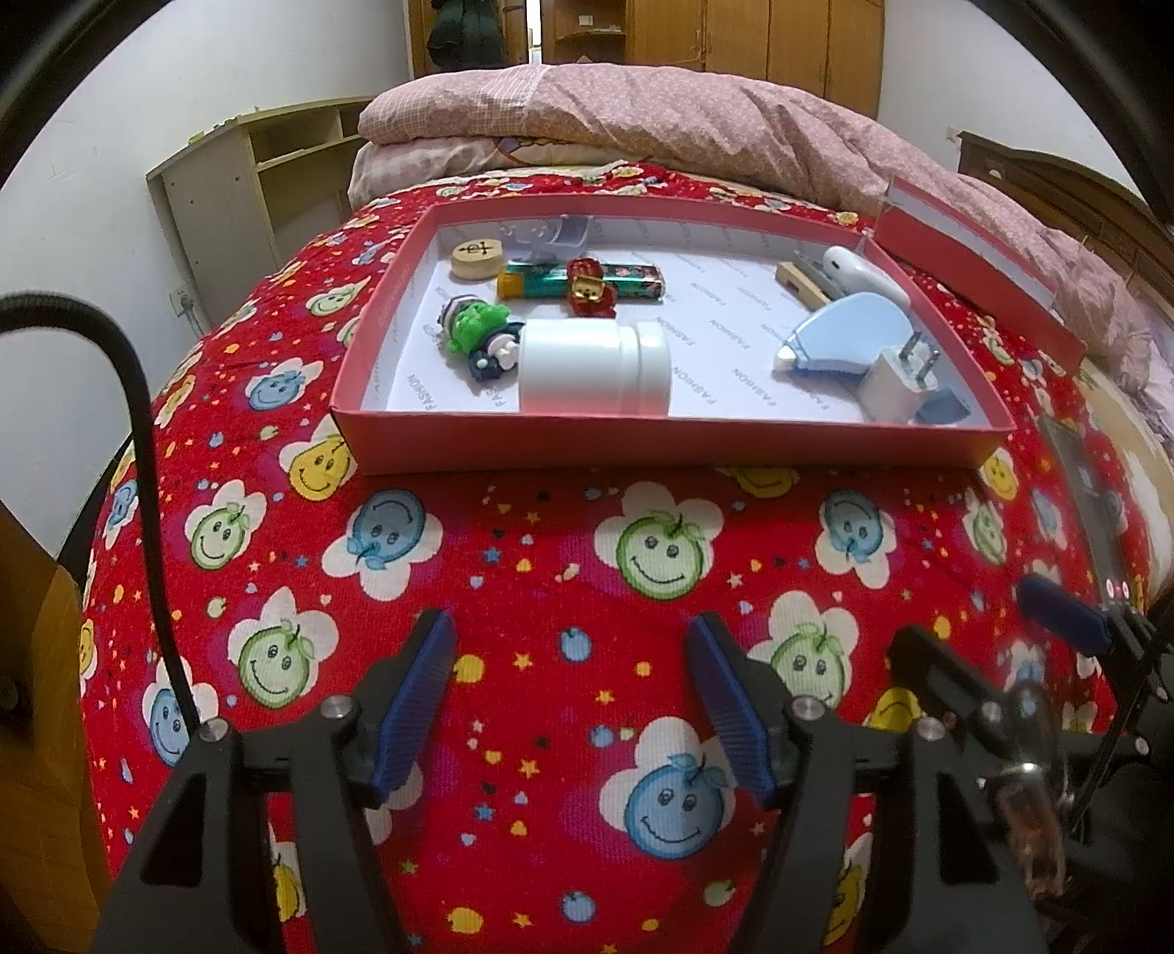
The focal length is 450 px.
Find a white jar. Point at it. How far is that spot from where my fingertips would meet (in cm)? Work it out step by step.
Where the fingertips would meet: pixel (567, 619), depth ≈ 13.1 cm
White jar: pixel (595, 368), depth ≈ 11.9 cm
Forward = object depth − fingertip depth = 11.9 − 13.1 = -1.2 cm
Right of the fingertips ≈ 0.8 cm
Down from the fingertips ≈ -7.2 cm
Distance = √(forward² + right² + down²) = √((-1.2)² + 0.8² + (-7.2)²) = 7.3 cm
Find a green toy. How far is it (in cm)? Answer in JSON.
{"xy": [478, 327], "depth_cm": 16.1}
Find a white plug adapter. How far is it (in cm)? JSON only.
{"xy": [899, 382], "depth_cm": 14.1}
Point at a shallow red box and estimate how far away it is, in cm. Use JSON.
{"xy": [661, 441], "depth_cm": 12.7}
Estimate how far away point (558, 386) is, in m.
0.121
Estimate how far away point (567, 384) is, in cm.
12.0
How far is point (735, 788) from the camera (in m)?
0.095
